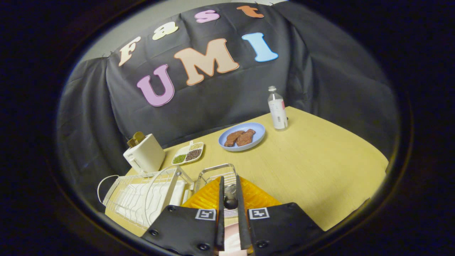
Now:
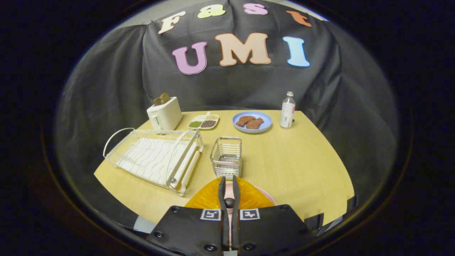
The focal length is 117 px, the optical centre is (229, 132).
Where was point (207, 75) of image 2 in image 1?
[179, 101]
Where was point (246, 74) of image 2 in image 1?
[218, 87]
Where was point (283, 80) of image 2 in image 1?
[258, 80]
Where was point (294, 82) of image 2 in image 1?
[271, 78]
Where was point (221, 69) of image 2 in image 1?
[191, 90]
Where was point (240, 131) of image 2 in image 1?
[231, 151]
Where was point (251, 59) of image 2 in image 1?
[218, 69]
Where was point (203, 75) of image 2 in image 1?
[175, 102]
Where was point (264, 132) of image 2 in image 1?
[260, 143]
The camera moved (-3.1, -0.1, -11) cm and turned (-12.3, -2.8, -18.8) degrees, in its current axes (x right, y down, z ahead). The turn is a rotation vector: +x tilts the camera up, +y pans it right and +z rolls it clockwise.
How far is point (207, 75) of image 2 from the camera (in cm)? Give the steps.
Same point in image 1: (179, 101)
Lens distortion: too large to triangulate
Depth by eye ≈ 77.6 cm
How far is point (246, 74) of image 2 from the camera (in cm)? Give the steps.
Same point in image 1: (218, 87)
Lens distortion: too large to triangulate
Depth by eye ≈ 72.3 cm
